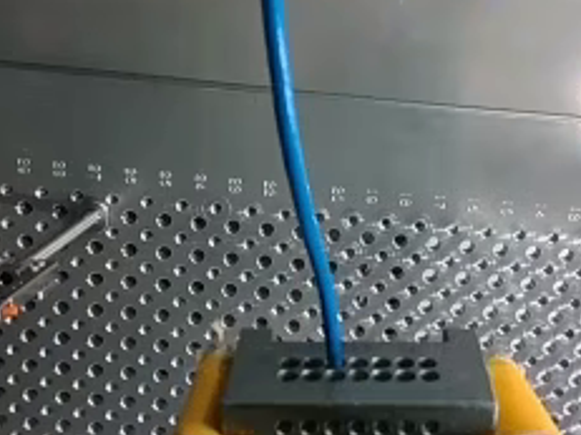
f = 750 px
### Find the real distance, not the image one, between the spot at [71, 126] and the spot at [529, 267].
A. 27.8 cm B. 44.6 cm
A

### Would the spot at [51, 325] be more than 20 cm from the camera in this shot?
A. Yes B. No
A

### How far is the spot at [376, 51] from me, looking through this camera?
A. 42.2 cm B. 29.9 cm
A

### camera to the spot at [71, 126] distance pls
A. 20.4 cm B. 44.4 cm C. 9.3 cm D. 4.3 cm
B

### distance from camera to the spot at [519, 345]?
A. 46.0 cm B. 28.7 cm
A

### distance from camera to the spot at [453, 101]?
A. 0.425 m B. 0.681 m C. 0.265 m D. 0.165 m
A

